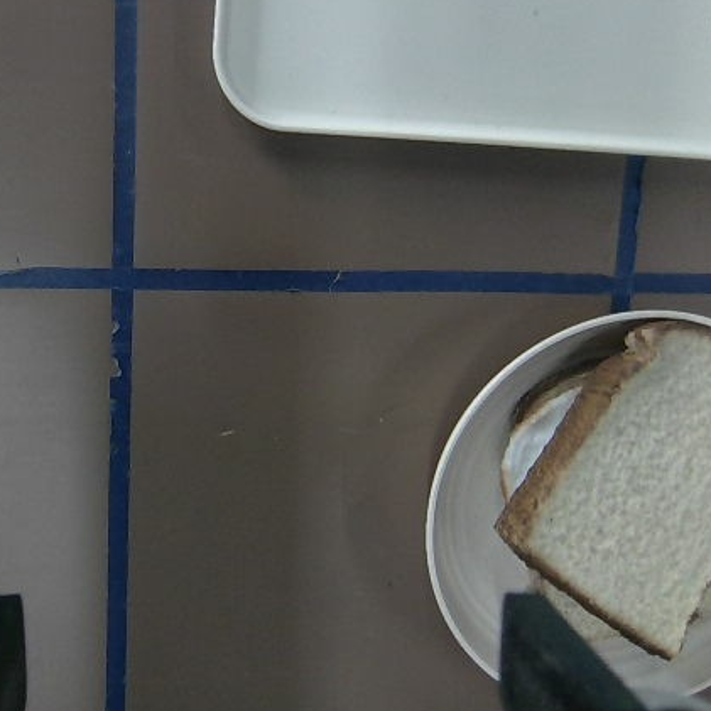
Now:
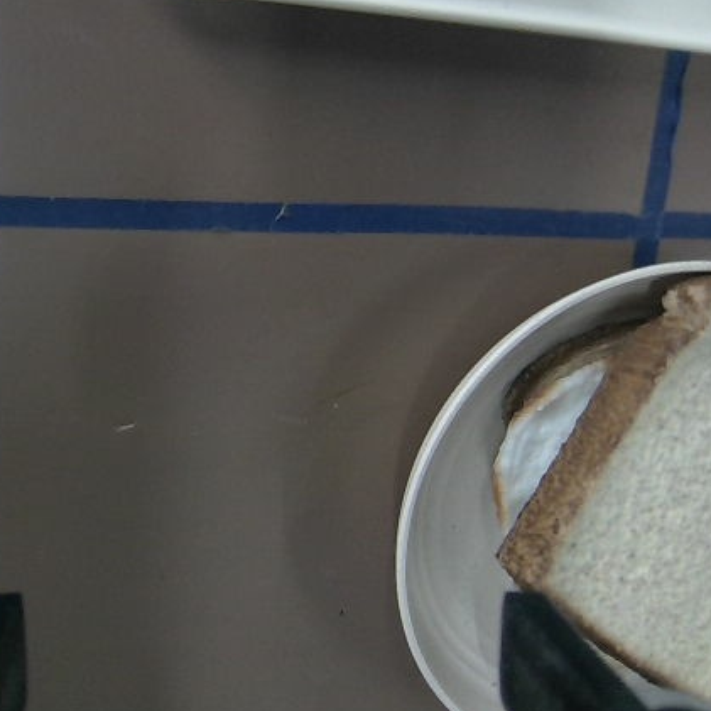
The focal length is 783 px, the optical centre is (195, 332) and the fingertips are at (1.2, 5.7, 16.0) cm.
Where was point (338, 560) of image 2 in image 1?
[385, 542]
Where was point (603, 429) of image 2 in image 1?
[573, 434]
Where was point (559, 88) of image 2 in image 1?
[545, 184]
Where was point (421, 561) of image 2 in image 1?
[449, 545]
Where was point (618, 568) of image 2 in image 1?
[589, 540]
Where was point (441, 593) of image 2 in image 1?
[467, 572]
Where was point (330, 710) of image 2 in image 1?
[381, 662]
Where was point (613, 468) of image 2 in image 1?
[580, 462]
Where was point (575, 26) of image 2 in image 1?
[552, 140]
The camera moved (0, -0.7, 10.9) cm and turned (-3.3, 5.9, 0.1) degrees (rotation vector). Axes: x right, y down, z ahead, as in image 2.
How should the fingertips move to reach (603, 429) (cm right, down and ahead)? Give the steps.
Match in image 1: (573, 434)
Lens distortion: small
Without the rotation = (573, 434) rotated by (3.3, -5.9, -0.1) degrees = (476, 384)
Shift in x = 476 - 603 = -127 px
Pixels from centre = 476 - 195 = 281 px
Depth = (focal length * move right - pixels from centre * move ahead) / shift = (783 * 0 - 281 * 10.9) / (-127) = (0 - 3062.9) / (-127) = -3062.9 / (-127) = 24.1 cm
Right of the camera = (x - centre x) * depth / focal length = (603 - 195) * 24.1 / 783 = 12.6 cm
Down from the camera = (y - centre y) * depth / focal length = (429 - 332) * 24.1 / 783 = 3.0 cm
Offset = (right, down, depth) - fingertips = (12.6, 3.0, 24.1) - (1.2, 5.7, 16.0) = (11.4, -2.7, 8.1) cm
Between the fingers? no
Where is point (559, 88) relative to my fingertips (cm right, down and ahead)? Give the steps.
Match in image 1: (545, 184)
Lens distortion: small
Without the rotation = (545, 184) rotated by (3.3, -5.9, -0.1) degrees = (456, 143)
Shift in x = 456 - 559 = -103 px
Pixels from centre = 456 - 195 = 261 px
Depth = (focal length * move right - pixels from centre * move ahead) / shift = (783 * 0 - 261 * 10.9) / (-103) = (0 - 2844.9) / (-103) = -2844.9 / (-103) = 27.6 cm
Right of the camera = (x - centre x) * depth / focal length = (559 - 195) * 27.6 / 783 = 12.8 cm
Down from the camera = (y - centre y) * depth / focal length = (88 - 332) * 27.6 / 783 = -8.6 cm
Offset = (right, down, depth) - fingertips = (12.8, -8.6, 27.6) - (1.2, 5.7, 16.0) = (11.6, -14.3, 11.6) cm
Between the fingers? no
